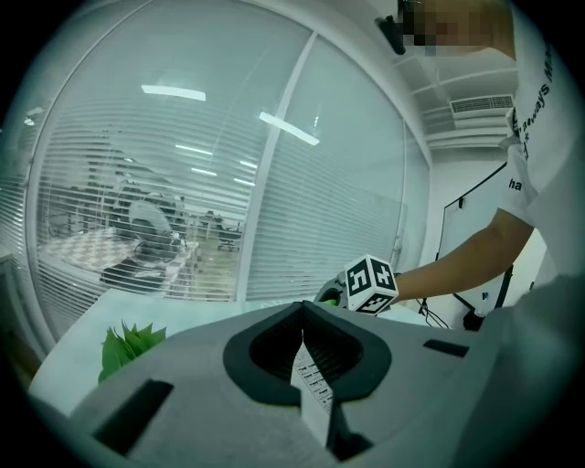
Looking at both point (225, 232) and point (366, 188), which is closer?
point (225, 232)

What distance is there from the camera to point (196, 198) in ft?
1.160

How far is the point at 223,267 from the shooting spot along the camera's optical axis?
0.416 metres

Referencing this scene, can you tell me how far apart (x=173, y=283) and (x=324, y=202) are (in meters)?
0.646

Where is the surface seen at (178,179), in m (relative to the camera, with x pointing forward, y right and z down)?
(0.320, -0.351, -0.162)

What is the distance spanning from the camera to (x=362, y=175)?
68.0 cm

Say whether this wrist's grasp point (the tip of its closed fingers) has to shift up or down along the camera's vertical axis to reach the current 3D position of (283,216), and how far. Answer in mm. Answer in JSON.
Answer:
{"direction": "up", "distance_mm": 120}

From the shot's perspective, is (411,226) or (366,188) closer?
(366,188)

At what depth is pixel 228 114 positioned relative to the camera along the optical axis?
0.344 metres

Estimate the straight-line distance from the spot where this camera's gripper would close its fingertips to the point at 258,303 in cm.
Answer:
42.1

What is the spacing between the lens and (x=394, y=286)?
0.192 metres

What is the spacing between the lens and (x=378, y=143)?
728mm

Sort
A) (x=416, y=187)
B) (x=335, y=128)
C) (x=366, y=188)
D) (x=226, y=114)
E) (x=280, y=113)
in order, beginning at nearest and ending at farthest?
1. (x=226, y=114)
2. (x=280, y=113)
3. (x=335, y=128)
4. (x=366, y=188)
5. (x=416, y=187)

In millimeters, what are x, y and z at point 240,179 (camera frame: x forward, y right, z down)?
(404, -179, -173)

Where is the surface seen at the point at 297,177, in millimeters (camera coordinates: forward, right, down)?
(508, 1, -216)

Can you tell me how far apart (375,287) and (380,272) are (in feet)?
0.118

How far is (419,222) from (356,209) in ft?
4.144

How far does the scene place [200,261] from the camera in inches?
15.02

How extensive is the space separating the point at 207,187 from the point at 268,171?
19.8 centimetres

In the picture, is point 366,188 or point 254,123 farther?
point 366,188

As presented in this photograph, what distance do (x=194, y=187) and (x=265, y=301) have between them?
1.489 feet

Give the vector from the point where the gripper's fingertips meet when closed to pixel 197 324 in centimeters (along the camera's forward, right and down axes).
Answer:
(16.5, -26.6, 18.1)

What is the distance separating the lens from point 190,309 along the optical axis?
31.7 cm

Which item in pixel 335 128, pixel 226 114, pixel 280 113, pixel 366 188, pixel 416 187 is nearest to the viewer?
pixel 226 114

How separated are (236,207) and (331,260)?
0.482m

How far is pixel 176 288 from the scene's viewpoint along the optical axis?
34.7 cm

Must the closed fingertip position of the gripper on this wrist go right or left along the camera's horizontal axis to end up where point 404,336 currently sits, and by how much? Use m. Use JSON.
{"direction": "right", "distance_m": 0.041}
